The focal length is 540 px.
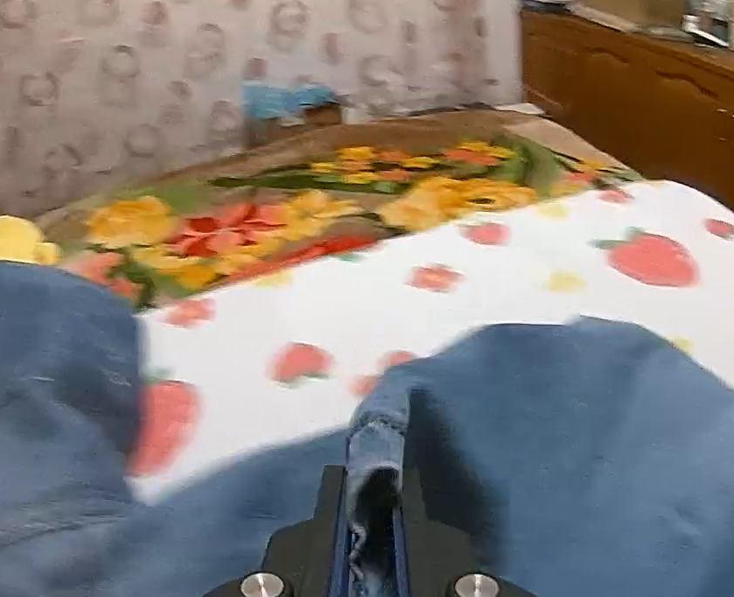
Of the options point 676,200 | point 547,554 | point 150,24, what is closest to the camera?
point 547,554

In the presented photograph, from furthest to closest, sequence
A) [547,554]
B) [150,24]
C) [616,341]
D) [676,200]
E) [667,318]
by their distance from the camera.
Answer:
[150,24], [676,200], [667,318], [616,341], [547,554]

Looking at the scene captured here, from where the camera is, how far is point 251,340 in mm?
348

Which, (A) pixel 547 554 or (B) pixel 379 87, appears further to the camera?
(B) pixel 379 87

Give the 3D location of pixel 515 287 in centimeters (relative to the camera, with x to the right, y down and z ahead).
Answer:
(10.3, -0.9, 36.7)

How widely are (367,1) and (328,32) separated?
0.200m

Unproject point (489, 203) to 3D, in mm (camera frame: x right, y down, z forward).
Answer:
(246, -194, 1070)

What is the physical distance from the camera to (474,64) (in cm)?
209.3

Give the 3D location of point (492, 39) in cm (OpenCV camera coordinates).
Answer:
(52.1, -110.4, 207.8)

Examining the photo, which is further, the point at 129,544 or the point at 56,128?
the point at 56,128

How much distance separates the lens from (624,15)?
1.535m

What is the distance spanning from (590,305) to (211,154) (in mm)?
1941

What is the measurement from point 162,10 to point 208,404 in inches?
74.73

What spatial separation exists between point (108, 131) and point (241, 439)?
1957 mm

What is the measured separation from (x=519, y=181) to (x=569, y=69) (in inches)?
41.38

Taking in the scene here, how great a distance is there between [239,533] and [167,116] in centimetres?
204.8

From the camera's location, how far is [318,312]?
1.197ft

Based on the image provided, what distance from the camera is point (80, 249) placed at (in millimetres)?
1065

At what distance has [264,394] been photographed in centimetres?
30.8

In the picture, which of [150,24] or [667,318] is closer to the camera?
[667,318]

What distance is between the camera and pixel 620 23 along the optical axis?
1.556 meters

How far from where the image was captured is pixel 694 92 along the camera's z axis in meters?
1.331

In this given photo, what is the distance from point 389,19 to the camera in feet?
6.363
